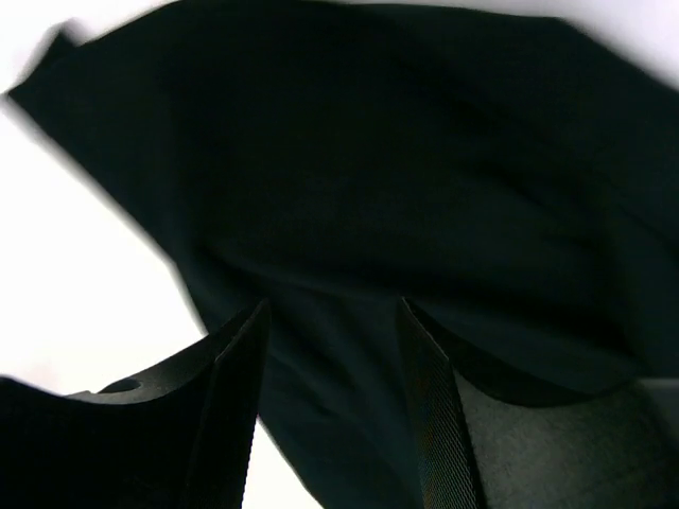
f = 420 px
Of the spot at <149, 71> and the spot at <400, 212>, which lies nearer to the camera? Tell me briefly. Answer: The spot at <149, 71>, by the look of it.
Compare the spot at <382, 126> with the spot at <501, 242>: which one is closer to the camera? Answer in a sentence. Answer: The spot at <382, 126> is the nearer one.
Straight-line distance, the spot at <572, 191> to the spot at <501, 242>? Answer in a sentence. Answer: The distance is about 1.4 inches.
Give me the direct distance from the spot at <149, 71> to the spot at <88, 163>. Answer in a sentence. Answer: It's about 1.9 inches.
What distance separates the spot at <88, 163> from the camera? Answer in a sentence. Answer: I'd estimate 6.7 inches.
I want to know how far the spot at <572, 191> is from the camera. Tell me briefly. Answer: Roughly 6.5 inches.
